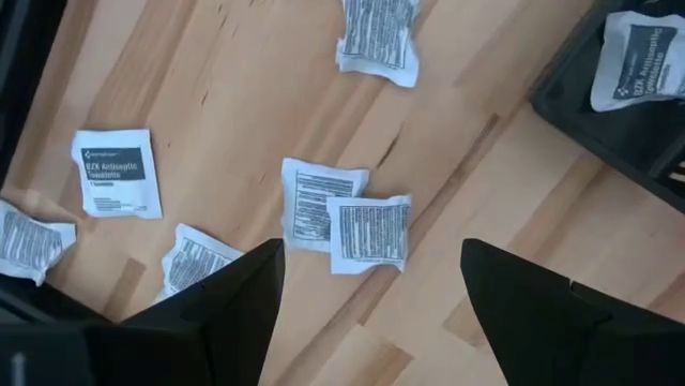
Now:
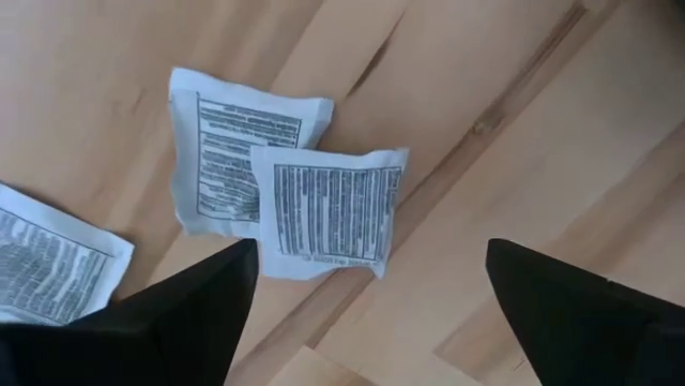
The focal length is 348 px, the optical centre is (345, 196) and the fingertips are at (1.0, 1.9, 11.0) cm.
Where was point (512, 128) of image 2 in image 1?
[469, 180]
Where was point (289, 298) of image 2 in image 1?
[347, 288]
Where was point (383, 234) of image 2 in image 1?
[401, 242]
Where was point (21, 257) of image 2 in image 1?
[194, 266]
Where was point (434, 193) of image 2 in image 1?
[430, 218]
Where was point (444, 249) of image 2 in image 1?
[440, 251]
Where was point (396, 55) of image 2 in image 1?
[402, 144]
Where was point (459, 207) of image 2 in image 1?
[446, 225]
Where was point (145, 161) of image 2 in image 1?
[265, 208]
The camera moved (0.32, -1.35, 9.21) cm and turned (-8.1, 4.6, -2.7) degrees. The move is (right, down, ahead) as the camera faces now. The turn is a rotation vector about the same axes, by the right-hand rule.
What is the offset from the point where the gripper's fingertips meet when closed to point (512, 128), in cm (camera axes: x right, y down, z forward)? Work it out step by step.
In image 1: (469, 180)
Lens distortion: small
Without the rotation = (469, 180) rotated by (8.1, -4.6, 2.7) degrees = (442, 136)
Parallax in x = 442 − 512 = -70 px
Pixels from centre = 442 − 345 = 97 px
Depth = (focal length × move right − pixels from centre × move ahead) ÷ parallax = (348 × 0.32 − 97 × 9.21) ÷ (-70) = (111.36 − 893.37) ÷ (-70) = -782.01 ÷ (-70) = 11.2 cm
Right of the camera = (x − centre x) × depth ÷ focal length = (512 − 345) × 11.2 ÷ 348 = 5.4 cm
Down from the camera = (y − centre y) × depth ÷ focal length = (128 − 196) × 11.2 ÷ 348 = -2.2 cm
From the fingertips = (right, down, depth) − fingertips = (5.4, -2.2, 11.2) − (1.0, 1.9, 11.0) = (4.4, -4.1, 0.2) cm
Is that point where the fingertips would close? no
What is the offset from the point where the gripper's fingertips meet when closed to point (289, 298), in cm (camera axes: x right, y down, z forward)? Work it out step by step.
In image 1: (347, 288)
Lens distortion: small
Without the rotation = (347, 288) rotated by (8.1, -4.6, 2.7) degrees = (316, 236)
Parallax in y = 236 − 298 = -62 px
Pixels from centre = 236 − 196 = 40 px
Depth = (focal length × move down − pixels from centre × move ahead) ÷ parallax = (348 × (-1.35) − 40 × 9.21) ÷ (-62) = (-469.8 − 368.4) ÷ (-62) = -838.2 ÷ (-62) = 13.5 cm
Right of the camera = (x − centre x) × depth ÷ focal length = (289 − 345) × 13.5 ÷ 348 = -2.2 cm
Down from the camera = (y − centre y) × depth ÷ focal length = (298 − 196) × 13.5 ÷ 348 = 4.0 cm
From the fingertips = (right, down, depth) − fingertips = (-2.2, 4.0, 13.5) − (1.0, 1.9, 11.0) = (-3.2, 2.1, 2.5) cm
Is that point where the fingertips would close? no
